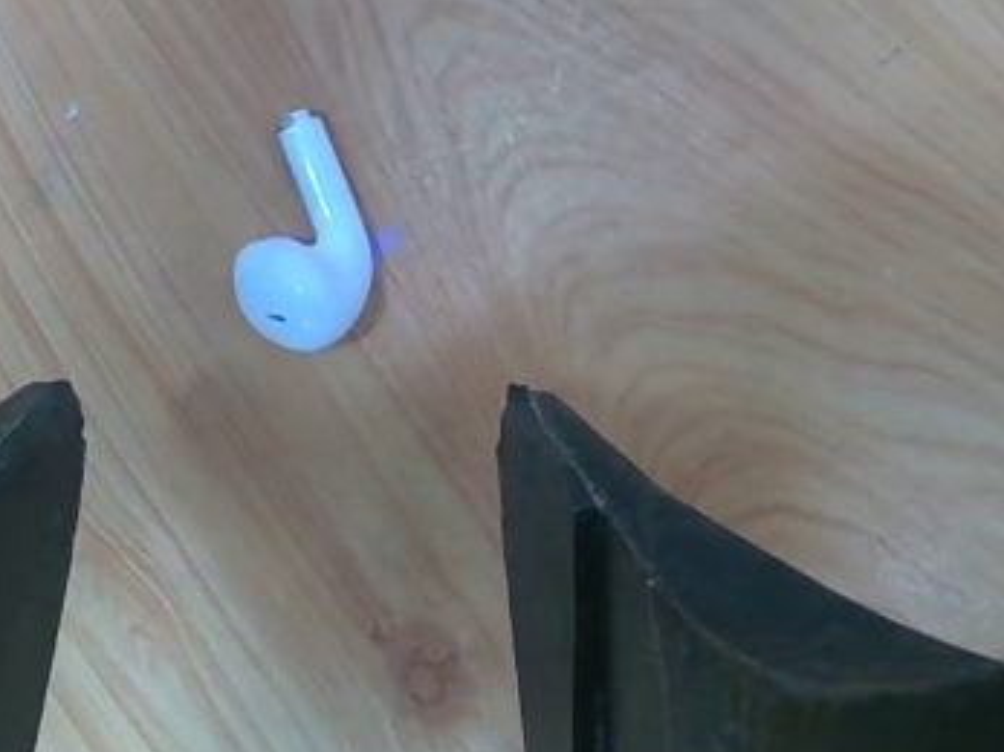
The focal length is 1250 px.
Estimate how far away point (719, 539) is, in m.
0.09
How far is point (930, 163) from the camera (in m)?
0.15
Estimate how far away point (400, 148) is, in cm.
16.9
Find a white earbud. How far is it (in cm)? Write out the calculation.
Location: (296, 279)
Endpoints: (278, 346), (340, 165)
Size in pixels = √((340 - 278)² + (346 - 165)²) = 191 px
True size ≈ 2.7 cm
Depth = focal length × true size / size in pixels = 1250 × 2.7 / 191 = 17.7 cm
